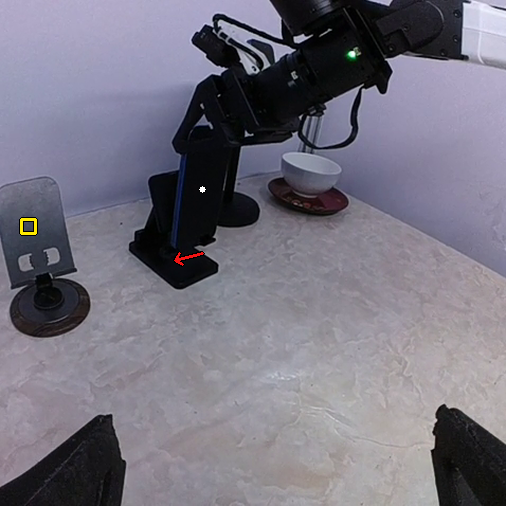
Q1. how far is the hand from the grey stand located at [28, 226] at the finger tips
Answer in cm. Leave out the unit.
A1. 32

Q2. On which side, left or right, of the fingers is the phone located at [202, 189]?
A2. left

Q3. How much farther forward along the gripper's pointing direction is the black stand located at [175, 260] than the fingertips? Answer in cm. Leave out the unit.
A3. 35

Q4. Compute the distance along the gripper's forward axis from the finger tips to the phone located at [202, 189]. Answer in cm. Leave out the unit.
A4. 33

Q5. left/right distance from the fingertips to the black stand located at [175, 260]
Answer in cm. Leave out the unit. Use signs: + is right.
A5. -12

